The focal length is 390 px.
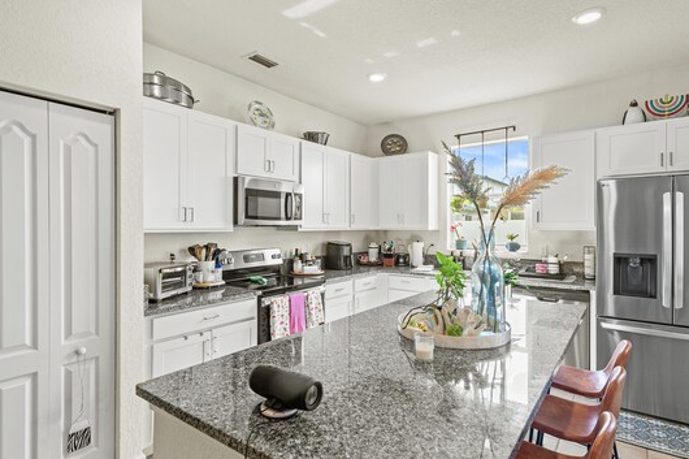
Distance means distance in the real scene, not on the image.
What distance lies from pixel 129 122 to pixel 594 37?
3.20 metres

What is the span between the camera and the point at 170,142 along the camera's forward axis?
2.80 m

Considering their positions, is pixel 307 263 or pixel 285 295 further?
pixel 307 263

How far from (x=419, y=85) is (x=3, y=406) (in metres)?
3.75

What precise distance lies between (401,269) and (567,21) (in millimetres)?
2921

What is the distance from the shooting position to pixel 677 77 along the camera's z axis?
340 centimetres

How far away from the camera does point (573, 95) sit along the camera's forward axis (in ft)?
12.8

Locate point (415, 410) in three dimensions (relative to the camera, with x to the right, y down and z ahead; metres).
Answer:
(0.19, 0.49, 1.06)

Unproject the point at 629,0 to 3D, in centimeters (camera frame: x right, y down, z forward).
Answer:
(172, -138, 234)

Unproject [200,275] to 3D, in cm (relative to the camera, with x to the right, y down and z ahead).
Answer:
(-113, 36, 309)

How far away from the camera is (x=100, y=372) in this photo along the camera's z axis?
84.1 inches

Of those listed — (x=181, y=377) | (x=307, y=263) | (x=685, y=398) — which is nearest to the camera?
(x=181, y=377)

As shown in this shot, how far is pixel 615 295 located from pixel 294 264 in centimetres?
284

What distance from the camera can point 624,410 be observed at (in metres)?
3.01

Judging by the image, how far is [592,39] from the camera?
113 inches

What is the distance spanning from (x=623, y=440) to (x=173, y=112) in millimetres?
3837

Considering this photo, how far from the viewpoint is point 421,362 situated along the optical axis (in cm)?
143

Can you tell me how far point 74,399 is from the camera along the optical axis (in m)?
2.05

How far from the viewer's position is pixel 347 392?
118cm

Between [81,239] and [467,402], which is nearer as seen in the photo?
[467,402]

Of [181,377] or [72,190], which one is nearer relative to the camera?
[181,377]

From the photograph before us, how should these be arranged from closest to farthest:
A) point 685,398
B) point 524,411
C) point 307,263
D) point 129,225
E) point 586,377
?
point 524,411 → point 586,377 → point 129,225 → point 685,398 → point 307,263

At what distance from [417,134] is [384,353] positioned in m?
3.96
